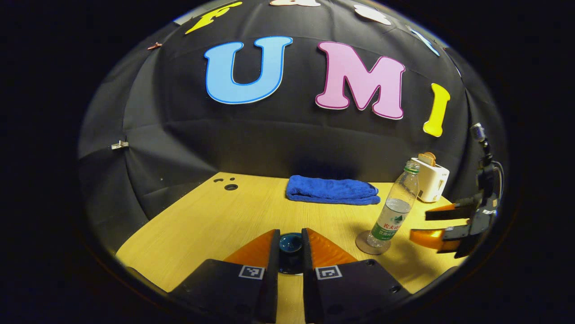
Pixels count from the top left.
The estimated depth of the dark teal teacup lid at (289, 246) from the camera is 0.10 metres.
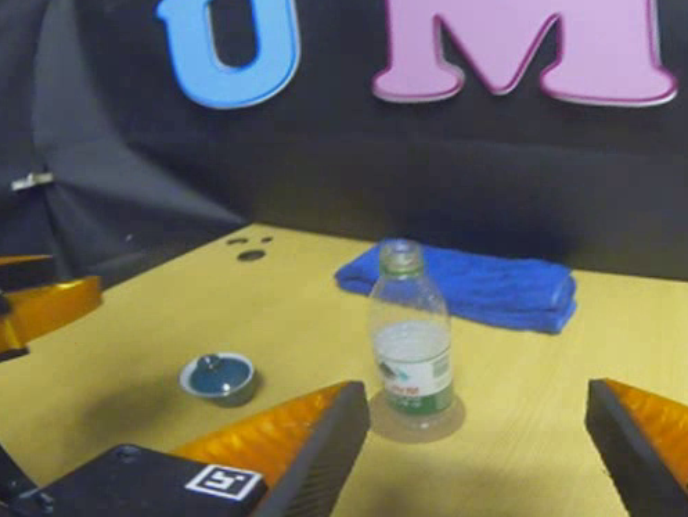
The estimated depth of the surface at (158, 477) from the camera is 0.08 metres.
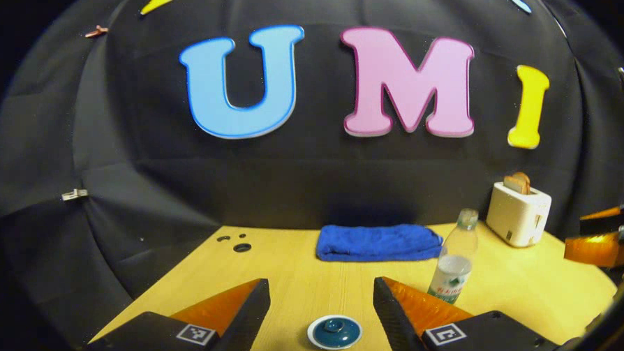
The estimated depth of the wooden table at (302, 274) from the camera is 0.47 metres.
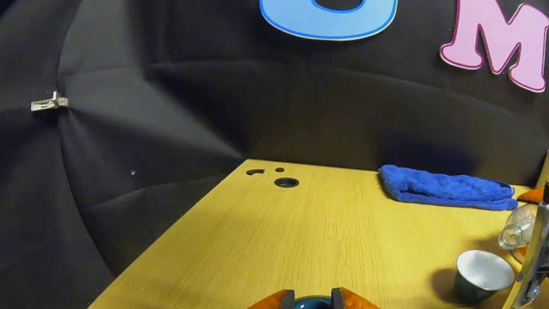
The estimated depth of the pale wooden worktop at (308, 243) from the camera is 0.32 metres.
